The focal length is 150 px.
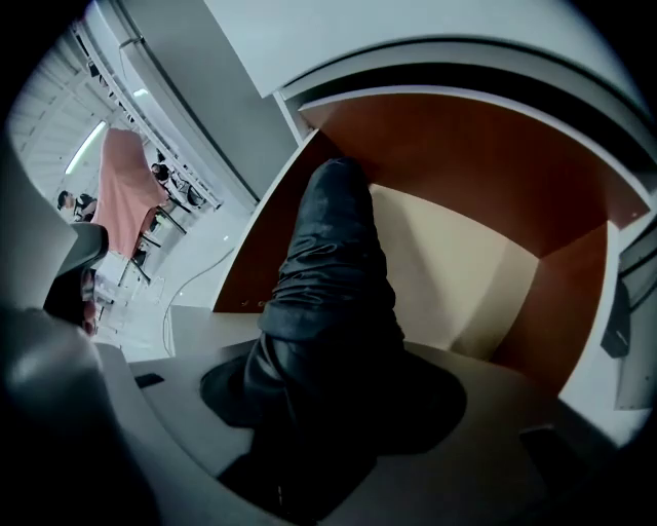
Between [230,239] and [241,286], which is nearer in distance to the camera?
[241,286]

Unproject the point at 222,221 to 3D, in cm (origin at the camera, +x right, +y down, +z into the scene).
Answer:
(-52.4, -19.4, 65.3)

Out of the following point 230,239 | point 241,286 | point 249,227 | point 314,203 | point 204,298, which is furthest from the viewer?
point 230,239

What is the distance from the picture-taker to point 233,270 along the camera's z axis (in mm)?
171

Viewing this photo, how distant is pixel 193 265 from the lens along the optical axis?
556mm

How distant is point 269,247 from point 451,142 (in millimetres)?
209

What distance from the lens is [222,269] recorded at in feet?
1.504

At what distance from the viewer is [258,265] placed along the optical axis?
19.1 cm

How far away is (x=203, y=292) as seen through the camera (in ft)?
1.446

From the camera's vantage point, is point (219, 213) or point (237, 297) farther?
point (219, 213)

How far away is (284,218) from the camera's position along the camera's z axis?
18.4 cm

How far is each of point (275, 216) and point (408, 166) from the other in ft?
0.515

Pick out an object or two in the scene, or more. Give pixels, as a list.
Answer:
- umbrella [334,268]

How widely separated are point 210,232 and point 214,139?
0.496 m

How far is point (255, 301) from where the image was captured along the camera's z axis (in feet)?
0.711

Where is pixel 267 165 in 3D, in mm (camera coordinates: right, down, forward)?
(-202, -308, 435)

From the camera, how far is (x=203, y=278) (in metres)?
0.476

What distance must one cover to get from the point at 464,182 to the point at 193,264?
0.866 m
